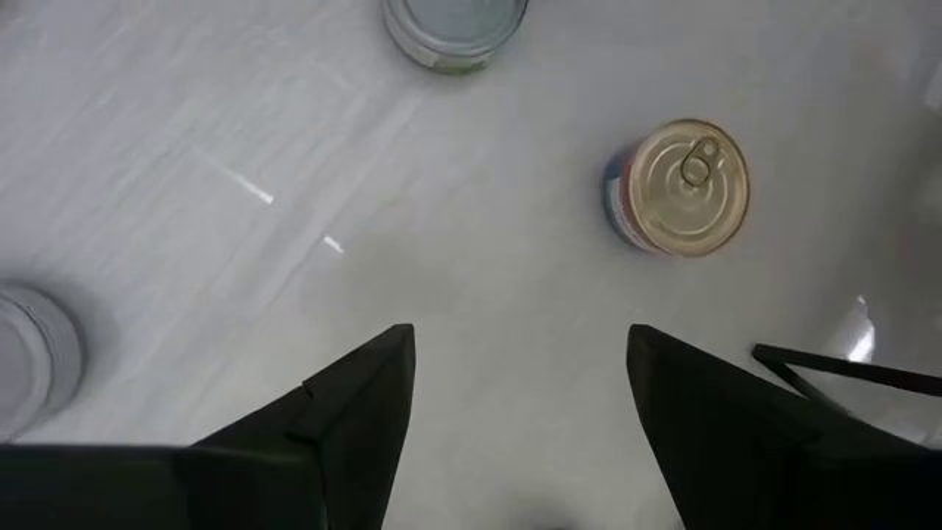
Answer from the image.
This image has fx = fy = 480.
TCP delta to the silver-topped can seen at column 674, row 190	right 11 cm, up 0 cm and forward 20 cm
